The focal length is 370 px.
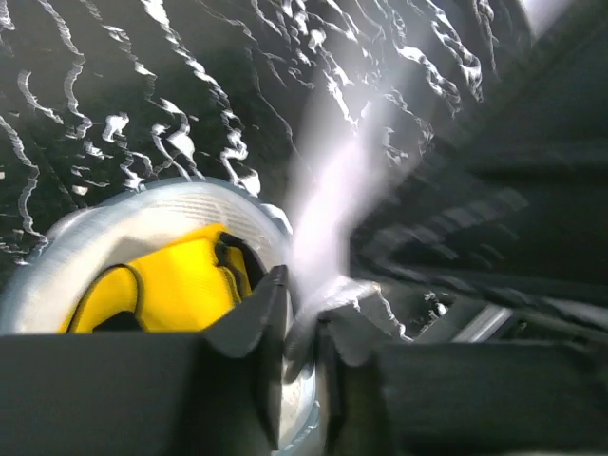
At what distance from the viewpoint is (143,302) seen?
9.08 inches

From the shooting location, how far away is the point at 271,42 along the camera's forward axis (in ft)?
1.05

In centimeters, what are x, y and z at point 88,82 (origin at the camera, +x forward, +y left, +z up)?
(26.8, 15.9, 10.9)

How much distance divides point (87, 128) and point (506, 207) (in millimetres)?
288

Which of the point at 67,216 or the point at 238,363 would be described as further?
the point at 67,216

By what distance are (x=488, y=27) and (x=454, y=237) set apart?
0.45 meters

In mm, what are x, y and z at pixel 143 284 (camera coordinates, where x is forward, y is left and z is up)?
(232, 101, -33)

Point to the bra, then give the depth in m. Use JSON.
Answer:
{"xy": [180, 285], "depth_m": 0.230}

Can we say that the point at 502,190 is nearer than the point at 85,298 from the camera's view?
Yes

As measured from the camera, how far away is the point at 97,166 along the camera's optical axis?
266mm

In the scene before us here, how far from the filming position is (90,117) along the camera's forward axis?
267mm

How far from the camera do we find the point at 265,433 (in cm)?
7.6

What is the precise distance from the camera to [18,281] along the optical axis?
24.3 cm

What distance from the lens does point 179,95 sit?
0.29 m

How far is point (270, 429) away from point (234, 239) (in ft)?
0.57

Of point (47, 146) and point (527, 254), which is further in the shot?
point (47, 146)

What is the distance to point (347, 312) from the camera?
98 mm

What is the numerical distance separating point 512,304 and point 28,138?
1.002 ft
